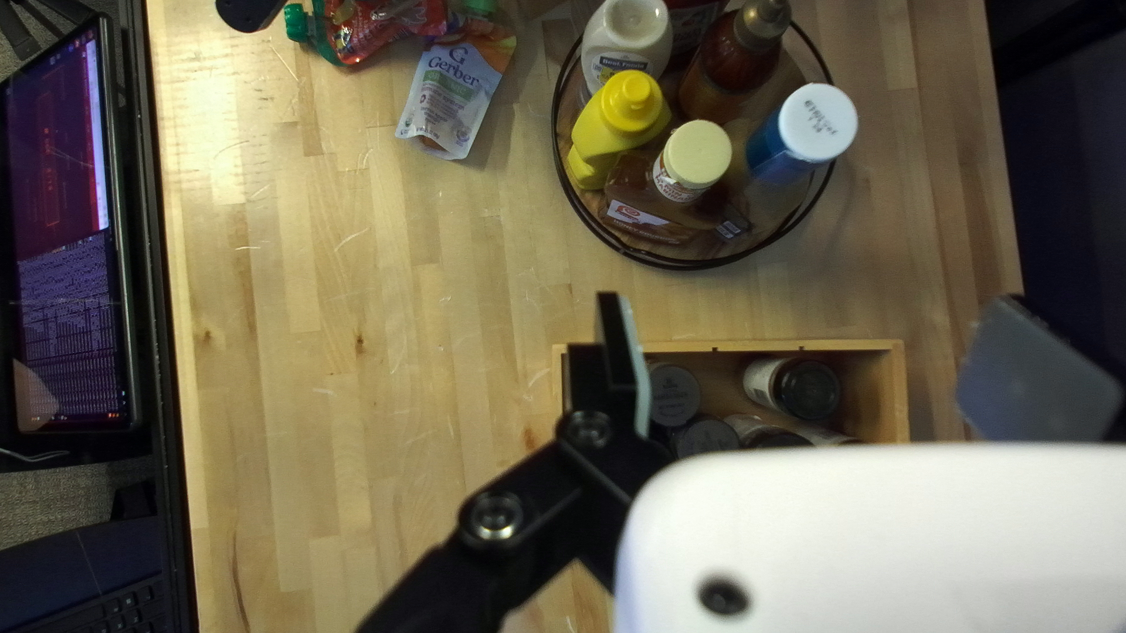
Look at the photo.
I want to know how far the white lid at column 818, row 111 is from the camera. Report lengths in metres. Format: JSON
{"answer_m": 0.320}
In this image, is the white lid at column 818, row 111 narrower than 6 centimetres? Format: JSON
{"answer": true}
